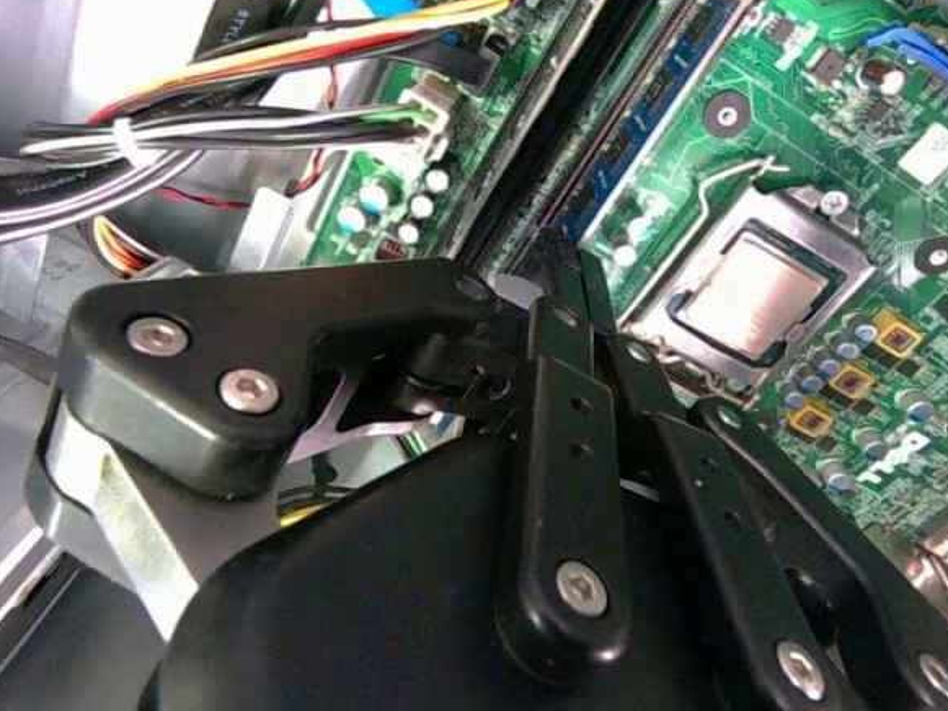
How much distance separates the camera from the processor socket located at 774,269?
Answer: I'd estimate 18.1cm.
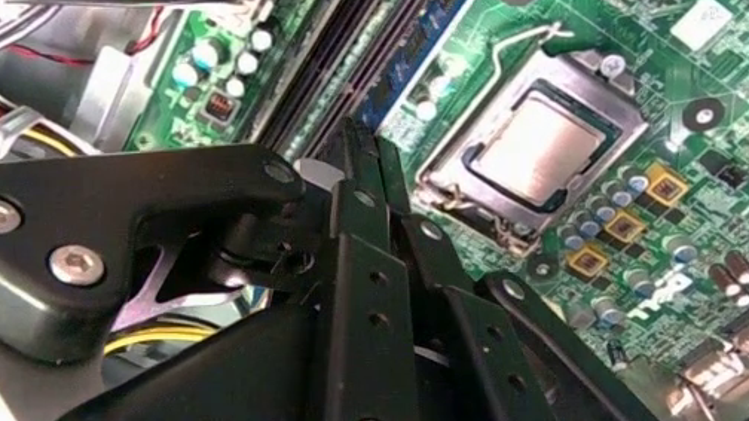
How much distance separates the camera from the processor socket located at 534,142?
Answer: I'd estimate 19.0cm.
